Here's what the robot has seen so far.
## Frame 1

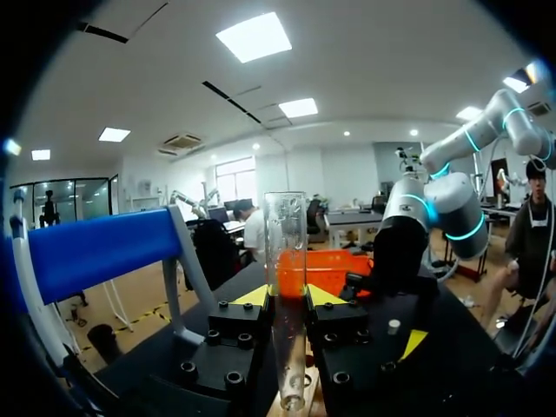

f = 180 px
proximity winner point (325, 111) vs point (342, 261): point (342, 261)
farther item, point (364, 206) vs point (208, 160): point (208, 160)
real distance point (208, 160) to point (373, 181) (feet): 16.2
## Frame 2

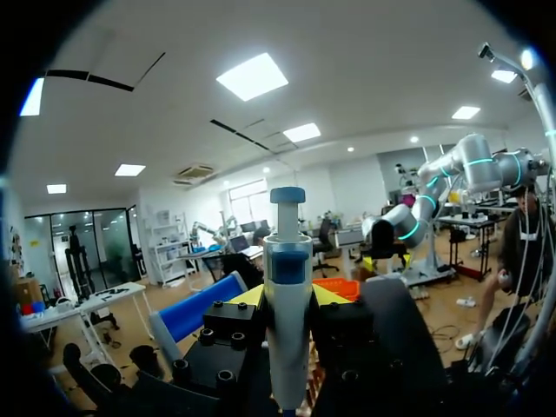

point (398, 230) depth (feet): 1.9
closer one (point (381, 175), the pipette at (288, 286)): pipette at (288, 286)
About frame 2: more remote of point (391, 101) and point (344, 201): point (344, 201)
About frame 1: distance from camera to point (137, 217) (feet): 0.6
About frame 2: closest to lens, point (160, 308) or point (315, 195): point (160, 308)
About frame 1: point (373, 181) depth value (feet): 15.7
